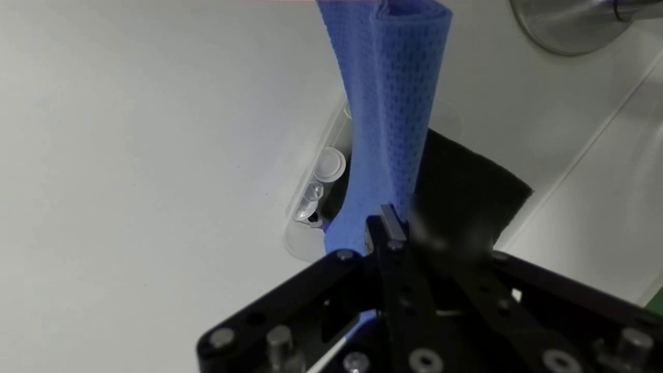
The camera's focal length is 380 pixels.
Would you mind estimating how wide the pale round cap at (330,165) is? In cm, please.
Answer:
About 2.7 centimeters across.
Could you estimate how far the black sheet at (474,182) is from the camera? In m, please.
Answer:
I'd say 0.281 meters.
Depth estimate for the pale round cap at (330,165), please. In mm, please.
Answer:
Somewhere near 335 millimeters.
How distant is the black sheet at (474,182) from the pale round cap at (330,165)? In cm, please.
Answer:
They're about 12.1 centimeters apart.
